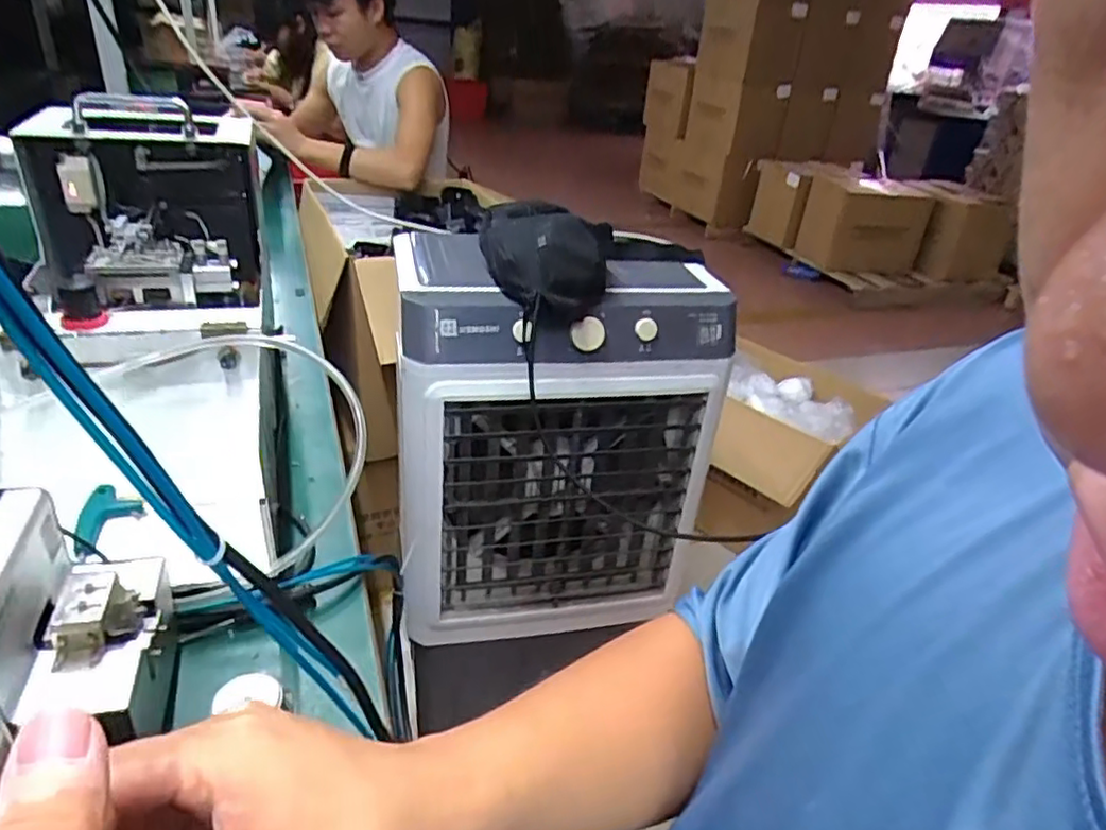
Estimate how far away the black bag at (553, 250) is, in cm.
83.8
